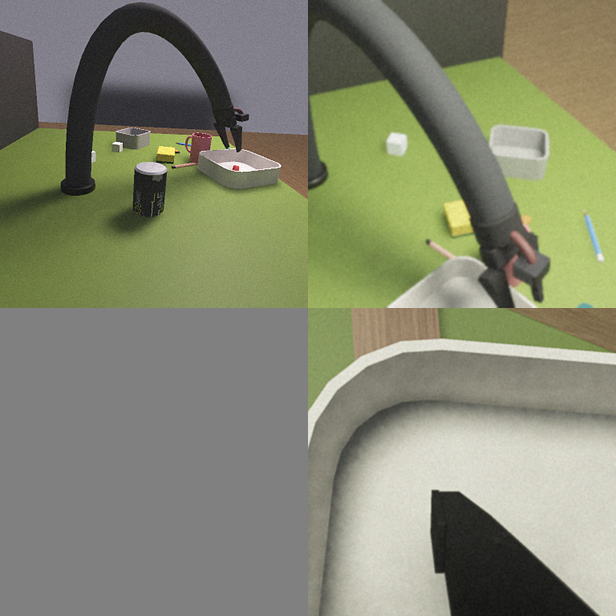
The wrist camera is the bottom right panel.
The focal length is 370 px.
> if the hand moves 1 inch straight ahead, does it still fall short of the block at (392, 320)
Yes.
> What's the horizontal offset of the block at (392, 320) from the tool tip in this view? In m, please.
For the block at (392, 320): 0.012 metres to the right.
